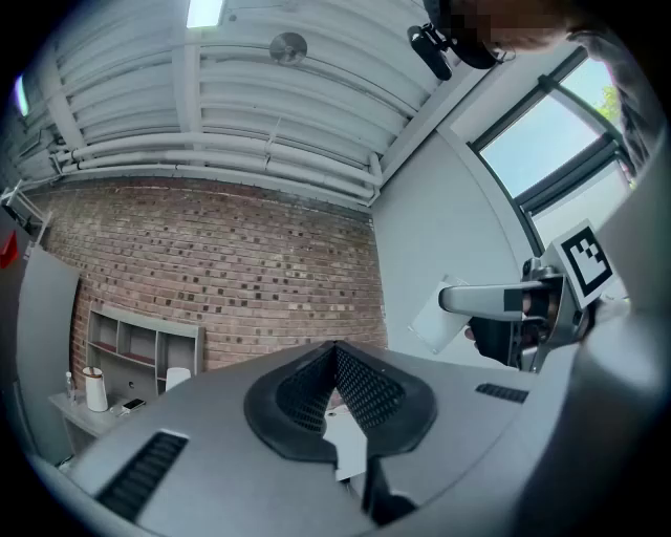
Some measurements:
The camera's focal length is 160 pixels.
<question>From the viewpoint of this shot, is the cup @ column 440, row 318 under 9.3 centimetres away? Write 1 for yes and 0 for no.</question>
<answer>0</answer>
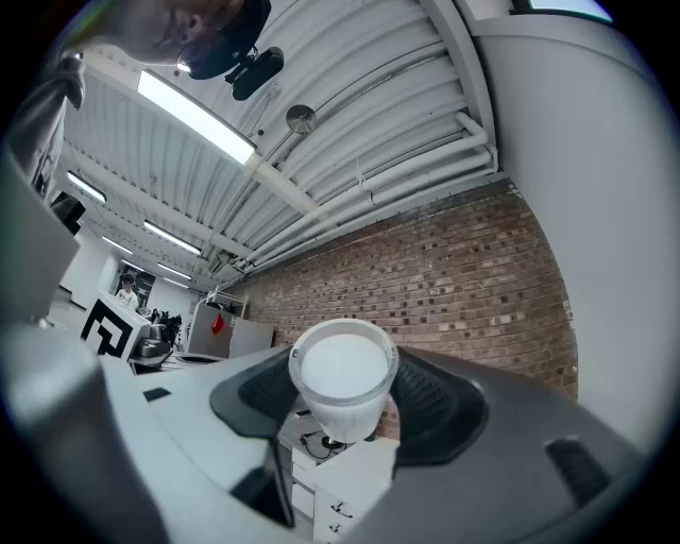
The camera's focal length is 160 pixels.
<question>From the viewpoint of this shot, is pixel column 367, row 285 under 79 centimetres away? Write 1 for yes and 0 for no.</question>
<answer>0</answer>
